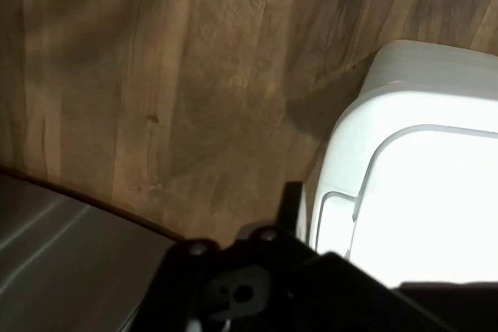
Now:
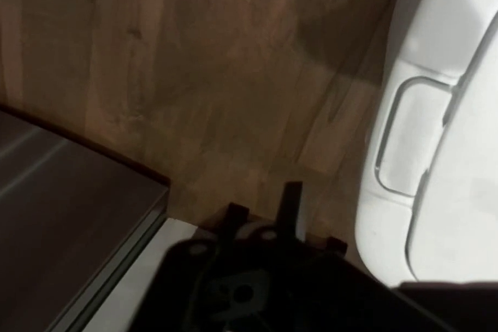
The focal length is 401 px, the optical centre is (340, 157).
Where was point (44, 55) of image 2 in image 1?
[78, 139]
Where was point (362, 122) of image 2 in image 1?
hidden
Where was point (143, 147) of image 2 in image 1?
[161, 211]
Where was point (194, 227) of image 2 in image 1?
hidden
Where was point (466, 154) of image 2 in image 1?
[371, 240]
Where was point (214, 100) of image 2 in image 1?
[220, 168]
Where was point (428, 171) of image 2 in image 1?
[350, 250]
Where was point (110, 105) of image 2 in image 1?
[133, 177]
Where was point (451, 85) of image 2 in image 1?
[354, 196]
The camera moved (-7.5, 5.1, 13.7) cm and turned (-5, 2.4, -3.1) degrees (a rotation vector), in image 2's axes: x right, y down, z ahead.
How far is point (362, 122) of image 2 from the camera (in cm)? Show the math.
Same point in image 1: hidden, so can't triangulate
Depth by eye: about 91.5 cm
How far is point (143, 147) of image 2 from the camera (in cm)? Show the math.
Same point in image 1: (161, 211)
Lens distortion: small
Without the rotation = (161, 211) rotated by (5, -2.4, 3.1) degrees = (140, 166)
Disparity in y = 166 - 147 = 19 px
Pixels from centre = 166 - 157 = 9 px
Depth = (focal length * move down - pixels from centre * move ahead) / disparity = (401 * 5.1 - 9 * 13.7) / 19 = (2045.1 - 123.3) / 19 = 1921.8 / 19 = 101.1 cm
